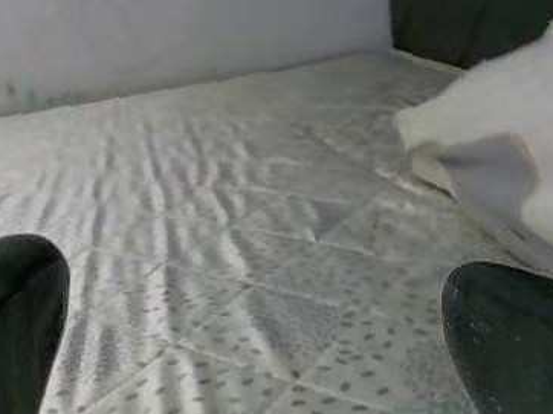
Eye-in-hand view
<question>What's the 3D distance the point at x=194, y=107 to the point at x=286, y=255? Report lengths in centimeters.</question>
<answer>Roughly 66.8 cm in a straight line.</answer>
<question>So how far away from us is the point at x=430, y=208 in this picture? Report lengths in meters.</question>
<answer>Around 0.642 m.</answer>
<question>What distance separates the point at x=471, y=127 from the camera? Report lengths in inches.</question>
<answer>It's roughly 22.1 in from the lens.</answer>
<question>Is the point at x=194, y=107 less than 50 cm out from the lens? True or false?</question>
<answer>false</answer>
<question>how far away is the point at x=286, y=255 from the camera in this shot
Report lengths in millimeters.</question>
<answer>Approximately 572 mm.</answer>
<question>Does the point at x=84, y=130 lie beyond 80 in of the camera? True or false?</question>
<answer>false</answer>
